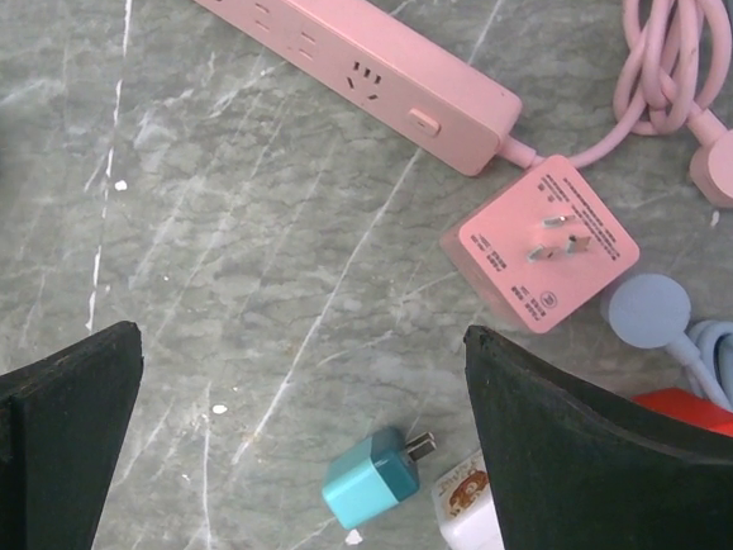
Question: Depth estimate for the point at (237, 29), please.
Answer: 307 mm

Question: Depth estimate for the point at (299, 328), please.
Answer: 313 mm

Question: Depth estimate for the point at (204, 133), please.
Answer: 309 mm

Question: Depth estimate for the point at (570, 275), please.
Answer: 249 mm

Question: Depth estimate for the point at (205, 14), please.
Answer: 306 mm

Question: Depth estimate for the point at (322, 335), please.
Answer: 313 mm

